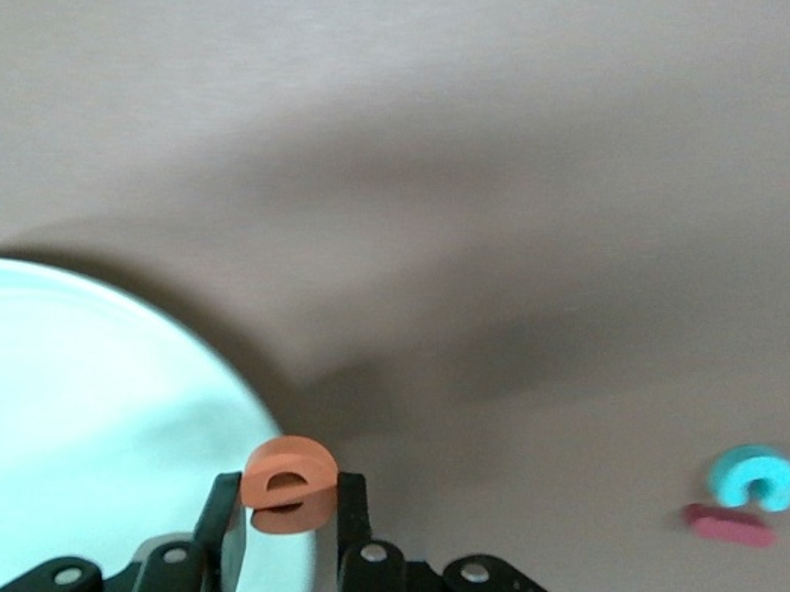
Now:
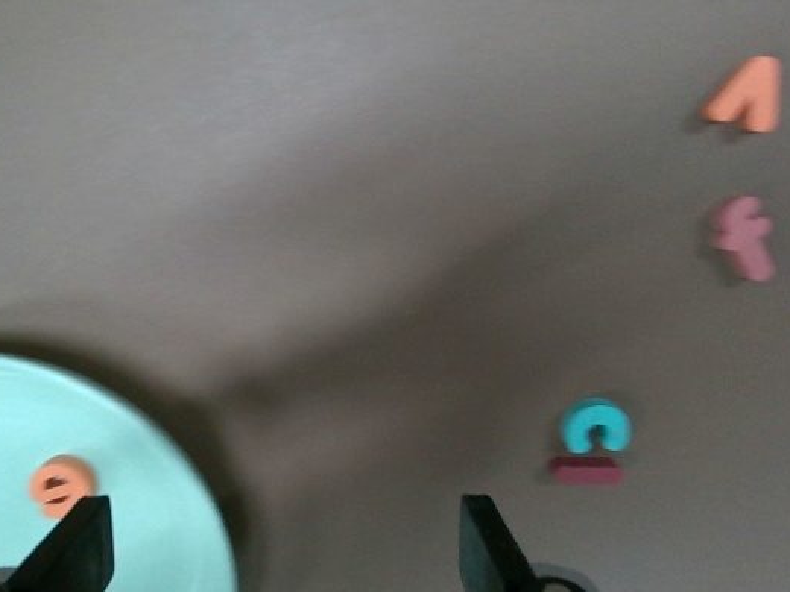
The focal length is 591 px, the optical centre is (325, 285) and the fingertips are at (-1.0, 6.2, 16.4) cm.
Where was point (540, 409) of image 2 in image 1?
[686, 448]
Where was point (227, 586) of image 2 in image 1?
[296, 581]
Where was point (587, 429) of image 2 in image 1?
[748, 482]
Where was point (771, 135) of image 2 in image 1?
out of view
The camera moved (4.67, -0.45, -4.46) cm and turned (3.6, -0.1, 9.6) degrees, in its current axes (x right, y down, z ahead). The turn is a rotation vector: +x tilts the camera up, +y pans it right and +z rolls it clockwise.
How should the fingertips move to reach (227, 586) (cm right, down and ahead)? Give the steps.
Match in image 1: (296, 581)
Lens distortion: small
Corrected for the turn = (296, 581) rotated by (-3.6, 0.1, -9.6) degrees = (351, 630)
Disparity in x = 351 - 227 = 124 px
Pixels from centre = 351 - 325 = 26 px
Depth = (focal length × move right - pixels from centre × move ahead) / disparity = (591 × 4.67 - 26 × (-4.46)) / 124 = (2759.97 - (-115.96)) / 124 = 2875.93 / 124 = 23.2 cm
Right of the camera = (x - centre x) × depth / focal length = (227 - 325) × 23.2 / 591 = -3.8 cm
Down from the camera = (y - centre y) × depth / focal length = (586 - 285) × 23.2 / 591 = 11.8 cm
From the fingertips = (right, down, depth) - fingertips = (-3.8, 11.8, 23.2) - (-1.0, 6.2, 16.4) = (-2.8, 5.6, 6.8) cm
If I closed now, would that point be between the fingertips? no
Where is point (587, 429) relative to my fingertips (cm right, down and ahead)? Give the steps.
Match in image 1: (748, 482)
Lens distortion: small
Corrected for the turn = (748, 482) rotated by (-3.6, 0.1, -9.6) degrees = (788, 449)
Disparity in x = 788 - 587 = 201 px
Pixels from centre = 788 - 325 = 463 px
Depth = (focal length × move right - pixels from centre × move ahead) / disparity = (591 × 4.67 - 463 × (-4.46)) / 201 = (2759.97 - (-2064.98)) / 201 = 4824.95 / 201 = 24.0 cm
Right of the camera = (x - centre x) × depth / focal length = (587 - 325) × 24.0 / 591 = 10.6 cm
Down from the camera = (y - centre y) × depth / focal length = (429 - 285) × 24.0 / 591 = 5.8 cm
From the fingertips = (right, down, depth) - fingertips = (10.6, 5.8, 24.0) - (-1.0, 6.2, 16.4) = (11.6, -0.4, 7.6) cm
If I closed now, would that point be between the fingertips? no
